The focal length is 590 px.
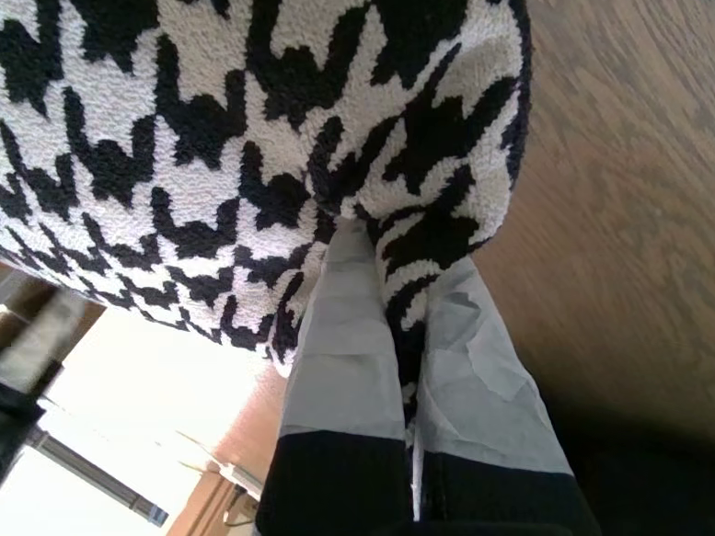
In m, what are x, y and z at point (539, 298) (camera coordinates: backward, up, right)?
(-0.466, -0.023, 0.142)

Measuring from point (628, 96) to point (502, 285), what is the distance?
0.196 m

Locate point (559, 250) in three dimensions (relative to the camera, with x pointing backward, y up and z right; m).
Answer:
(-0.417, 0.012, 0.141)

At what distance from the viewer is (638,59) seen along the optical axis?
291 millimetres

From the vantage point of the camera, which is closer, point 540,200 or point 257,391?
point 540,200

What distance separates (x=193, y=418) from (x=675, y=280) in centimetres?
110.1

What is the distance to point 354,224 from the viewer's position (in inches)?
4.92

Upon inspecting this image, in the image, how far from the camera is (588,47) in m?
0.297

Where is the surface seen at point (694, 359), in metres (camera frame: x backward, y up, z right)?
(-0.443, -0.067, 0.249)

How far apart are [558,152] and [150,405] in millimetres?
1241

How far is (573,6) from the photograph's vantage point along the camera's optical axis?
285 mm

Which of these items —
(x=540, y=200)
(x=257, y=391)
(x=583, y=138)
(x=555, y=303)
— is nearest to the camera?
(x=583, y=138)

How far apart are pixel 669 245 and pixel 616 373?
165mm

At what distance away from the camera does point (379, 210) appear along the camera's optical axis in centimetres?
12.0

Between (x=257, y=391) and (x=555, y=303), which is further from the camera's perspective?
(x=257, y=391)

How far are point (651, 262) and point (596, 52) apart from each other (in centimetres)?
15.5

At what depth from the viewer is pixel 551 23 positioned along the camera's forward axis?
0.295 meters

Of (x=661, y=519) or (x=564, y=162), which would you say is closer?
(x=564, y=162)

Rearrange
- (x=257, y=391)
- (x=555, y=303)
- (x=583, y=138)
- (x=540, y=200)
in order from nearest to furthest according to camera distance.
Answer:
1. (x=583, y=138)
2. (x=540, y=200)
3. (x=555, y=303)
4. (x=257, y=391)

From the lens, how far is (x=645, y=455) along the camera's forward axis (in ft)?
1.780

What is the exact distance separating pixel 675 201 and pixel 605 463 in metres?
0.298

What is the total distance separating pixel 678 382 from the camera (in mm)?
472

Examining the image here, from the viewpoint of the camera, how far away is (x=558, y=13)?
0.951 ft
